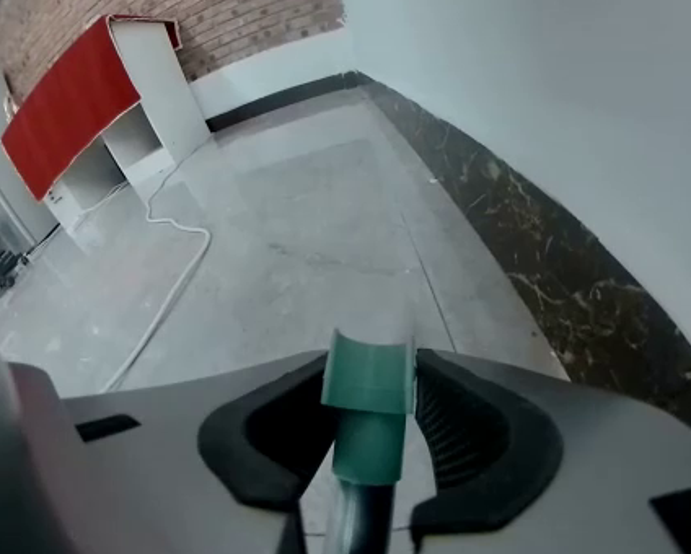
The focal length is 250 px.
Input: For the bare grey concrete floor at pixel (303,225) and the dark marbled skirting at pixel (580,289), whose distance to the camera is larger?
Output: bare grey concrete floor
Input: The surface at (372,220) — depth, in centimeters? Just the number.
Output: 29.2
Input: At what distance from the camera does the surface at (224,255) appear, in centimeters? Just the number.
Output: 33.7
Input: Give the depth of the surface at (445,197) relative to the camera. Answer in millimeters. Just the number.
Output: 277
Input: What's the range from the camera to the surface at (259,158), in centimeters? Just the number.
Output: 59.5
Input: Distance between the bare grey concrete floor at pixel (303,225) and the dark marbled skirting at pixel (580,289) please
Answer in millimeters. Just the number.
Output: 303
